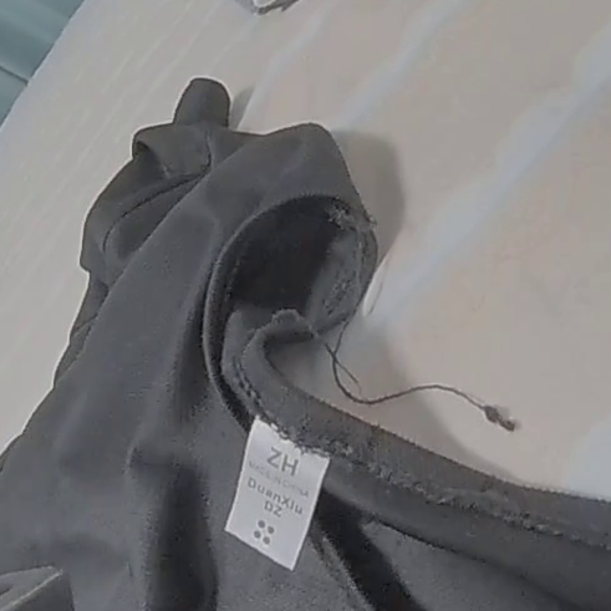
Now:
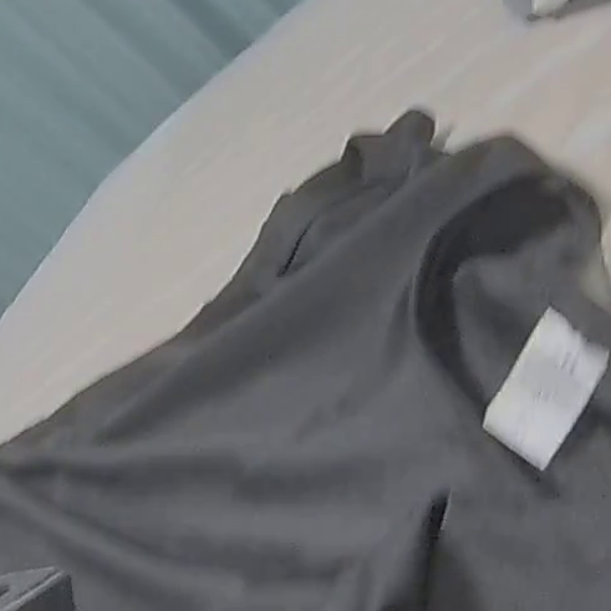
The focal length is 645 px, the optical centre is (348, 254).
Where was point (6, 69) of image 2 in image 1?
out of view
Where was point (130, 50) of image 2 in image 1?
out of view
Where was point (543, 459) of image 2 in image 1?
[289, 566]
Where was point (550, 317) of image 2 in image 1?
[260, 420]
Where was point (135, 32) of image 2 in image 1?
out of view
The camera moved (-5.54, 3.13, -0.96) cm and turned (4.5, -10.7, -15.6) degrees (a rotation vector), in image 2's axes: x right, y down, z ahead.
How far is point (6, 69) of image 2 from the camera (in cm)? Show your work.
In image 1: out of view, so can't triangulate
Depth ≈ 175.9 cm
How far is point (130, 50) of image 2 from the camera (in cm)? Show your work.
In image 1: out of view, so can't triangulate
Depth ≈ 169.7 cm
